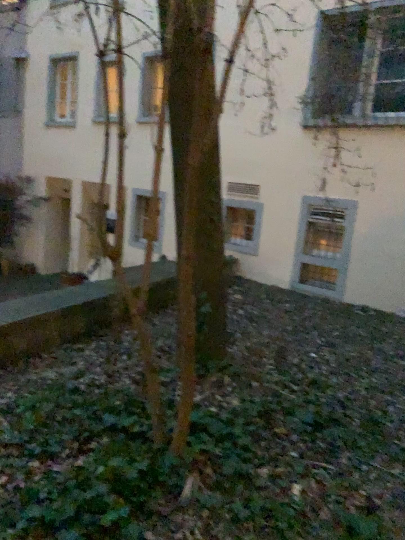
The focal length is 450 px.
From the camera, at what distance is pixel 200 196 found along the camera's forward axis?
10.0 ft

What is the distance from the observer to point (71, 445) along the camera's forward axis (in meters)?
2.31

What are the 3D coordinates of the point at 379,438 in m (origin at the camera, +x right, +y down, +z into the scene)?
(1.04, 1.02, 2.65)

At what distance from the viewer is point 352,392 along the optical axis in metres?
3.10

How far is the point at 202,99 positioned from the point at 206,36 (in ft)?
1.24

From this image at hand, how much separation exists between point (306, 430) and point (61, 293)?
8.63 feet

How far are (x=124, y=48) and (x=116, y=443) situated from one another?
1.83 meters

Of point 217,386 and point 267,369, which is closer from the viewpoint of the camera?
point 217,386

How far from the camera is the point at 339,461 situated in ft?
7.72

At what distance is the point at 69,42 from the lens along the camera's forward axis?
261 centimetres

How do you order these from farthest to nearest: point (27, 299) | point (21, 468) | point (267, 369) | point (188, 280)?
point (27, 299), point (267, 369), point (21, 468), point (188, 280)

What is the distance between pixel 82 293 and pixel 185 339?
265 centimetres

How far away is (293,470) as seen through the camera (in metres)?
2.21

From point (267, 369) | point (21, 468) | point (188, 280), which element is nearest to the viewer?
point (188, 280)

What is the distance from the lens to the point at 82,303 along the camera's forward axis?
439cm

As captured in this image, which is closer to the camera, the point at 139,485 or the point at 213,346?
the point at 139,485

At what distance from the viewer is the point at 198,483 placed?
78.8 inches

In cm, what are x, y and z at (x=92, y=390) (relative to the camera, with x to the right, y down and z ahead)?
(-71, 83, 296)

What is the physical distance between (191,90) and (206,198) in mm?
701

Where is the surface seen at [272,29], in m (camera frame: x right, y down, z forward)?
(0.36, -1.21, 2.34)

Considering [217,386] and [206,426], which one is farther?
[217,386]

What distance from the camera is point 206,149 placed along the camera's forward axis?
305cm

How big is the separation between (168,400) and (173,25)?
7.31 feet
